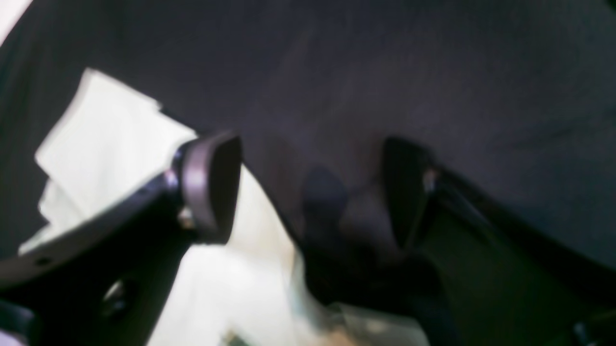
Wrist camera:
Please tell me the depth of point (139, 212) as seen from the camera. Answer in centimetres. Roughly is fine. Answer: The depth is 6 centimetres.
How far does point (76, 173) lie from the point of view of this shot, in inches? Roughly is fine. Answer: 10 inches from the camera.
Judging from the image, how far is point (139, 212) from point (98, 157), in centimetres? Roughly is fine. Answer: ~25 centimetres
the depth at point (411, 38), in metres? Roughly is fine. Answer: I'd estimate 0.15 metres.
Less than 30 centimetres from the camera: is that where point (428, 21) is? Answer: yes
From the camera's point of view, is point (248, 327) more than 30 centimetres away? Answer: no
